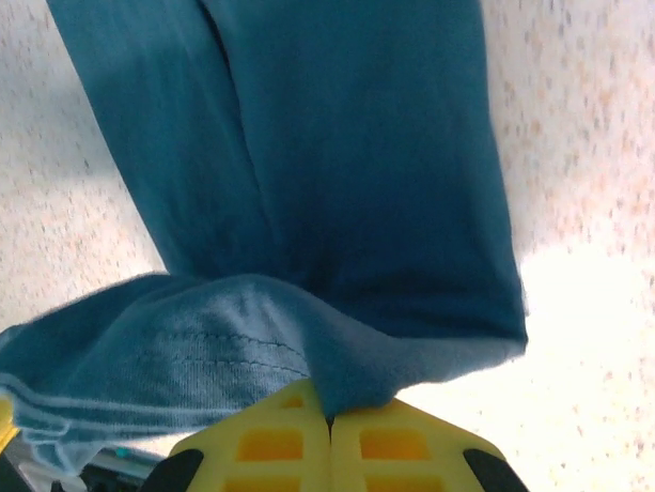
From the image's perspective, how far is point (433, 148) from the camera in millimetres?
181

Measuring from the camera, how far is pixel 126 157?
25.8 cm

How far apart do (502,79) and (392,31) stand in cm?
4.8

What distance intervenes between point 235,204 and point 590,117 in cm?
17.4

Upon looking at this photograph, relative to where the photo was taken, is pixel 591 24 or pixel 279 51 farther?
pixel 279 51

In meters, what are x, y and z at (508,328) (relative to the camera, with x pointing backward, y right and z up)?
(-0.199, 0.086, -0.040)

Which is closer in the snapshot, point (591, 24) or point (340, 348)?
point (340, 348)

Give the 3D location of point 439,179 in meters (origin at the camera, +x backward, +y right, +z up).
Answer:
(-0.186, 0.050, 0.030)

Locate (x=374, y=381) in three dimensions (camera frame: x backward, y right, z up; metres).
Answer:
(-0.081, 0.009, -0.026)

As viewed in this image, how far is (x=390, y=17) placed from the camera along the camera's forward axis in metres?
0.166

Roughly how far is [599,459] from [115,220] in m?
0.330

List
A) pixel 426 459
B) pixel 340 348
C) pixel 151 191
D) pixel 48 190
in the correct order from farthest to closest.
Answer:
pixel 48 190 → pixel 151 191 → pixel 340 348 → pixel 426 459

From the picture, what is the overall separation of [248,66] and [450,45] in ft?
0.306

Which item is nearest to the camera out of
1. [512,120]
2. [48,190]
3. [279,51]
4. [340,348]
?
[340,348]

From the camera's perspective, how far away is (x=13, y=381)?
6.13 inches

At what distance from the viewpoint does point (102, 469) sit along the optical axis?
48.8 centimetres

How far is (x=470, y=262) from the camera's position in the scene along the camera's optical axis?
0.639 ft

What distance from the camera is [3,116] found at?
0.290m

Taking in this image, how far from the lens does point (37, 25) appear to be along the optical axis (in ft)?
0.796

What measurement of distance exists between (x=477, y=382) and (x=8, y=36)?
1.141 feet

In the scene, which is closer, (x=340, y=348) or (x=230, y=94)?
(x=340, y=348)

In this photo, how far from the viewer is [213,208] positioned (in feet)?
0.808
